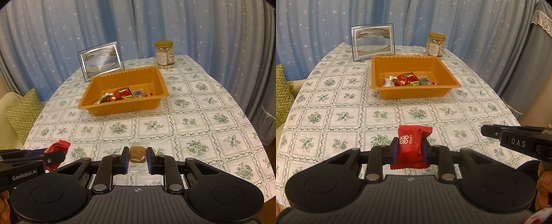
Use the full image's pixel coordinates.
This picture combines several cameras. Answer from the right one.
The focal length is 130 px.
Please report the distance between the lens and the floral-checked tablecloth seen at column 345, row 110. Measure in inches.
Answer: 13.0 in
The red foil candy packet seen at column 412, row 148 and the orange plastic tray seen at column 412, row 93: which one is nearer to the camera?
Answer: the red foil candy packet
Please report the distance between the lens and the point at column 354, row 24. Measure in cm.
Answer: 64.4 cm
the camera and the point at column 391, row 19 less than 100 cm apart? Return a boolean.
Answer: true
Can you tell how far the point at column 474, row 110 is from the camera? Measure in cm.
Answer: 39.8 cm
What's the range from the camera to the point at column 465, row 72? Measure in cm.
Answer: 58.7 cm
